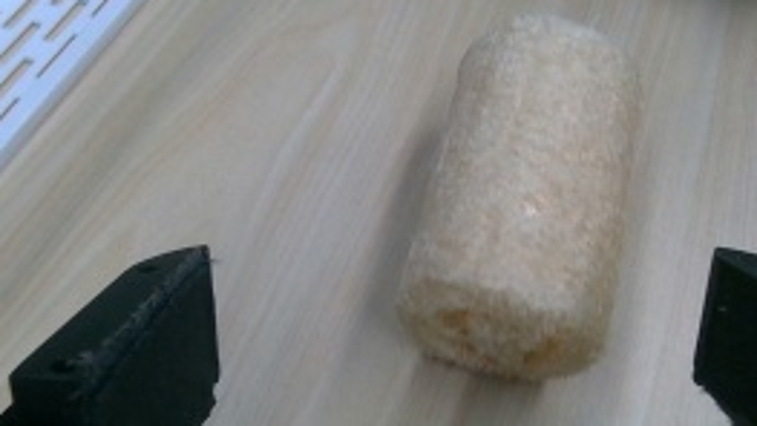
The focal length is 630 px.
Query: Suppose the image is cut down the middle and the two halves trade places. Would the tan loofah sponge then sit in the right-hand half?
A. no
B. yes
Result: A
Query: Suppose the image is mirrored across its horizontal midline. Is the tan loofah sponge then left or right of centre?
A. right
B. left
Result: A
